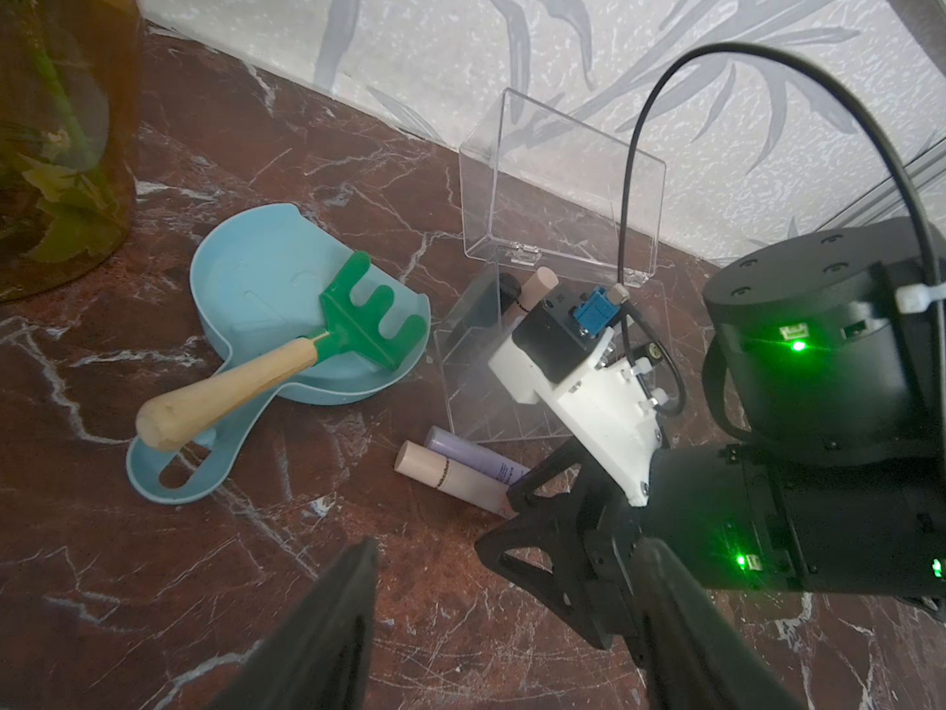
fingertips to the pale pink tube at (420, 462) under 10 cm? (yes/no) No
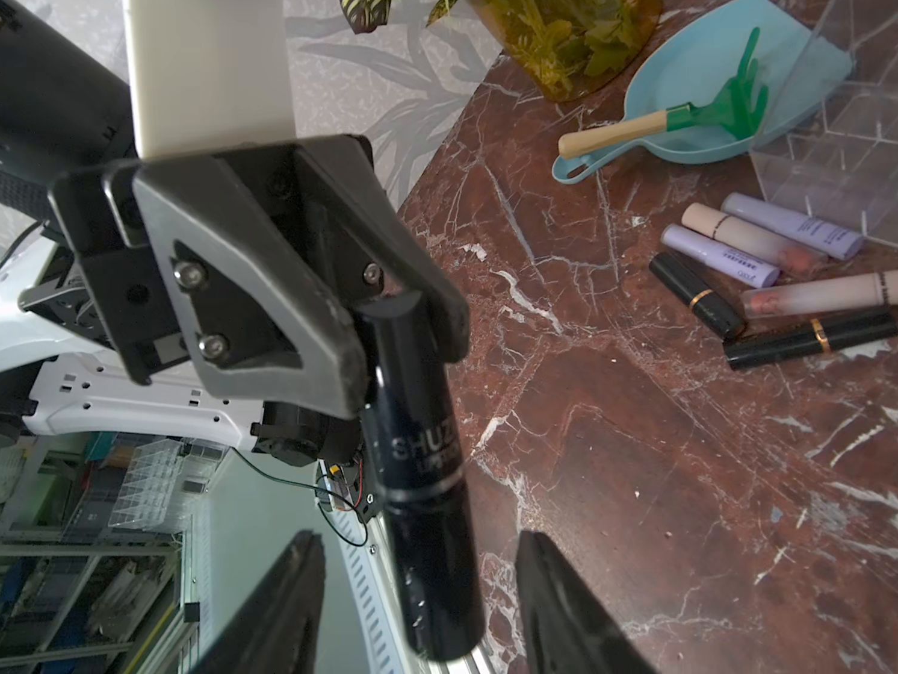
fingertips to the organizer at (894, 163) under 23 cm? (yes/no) No
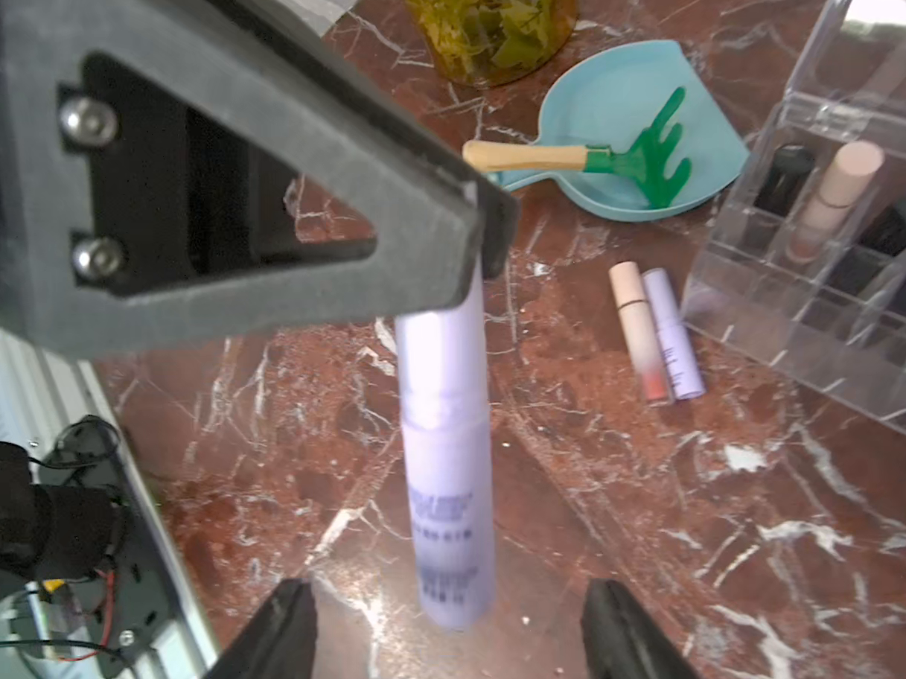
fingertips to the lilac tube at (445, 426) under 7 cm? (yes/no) Yes
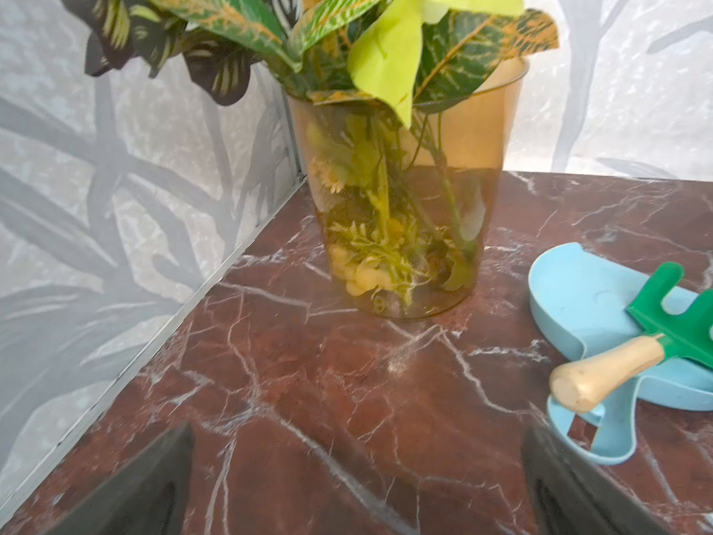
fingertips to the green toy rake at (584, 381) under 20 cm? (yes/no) Yes
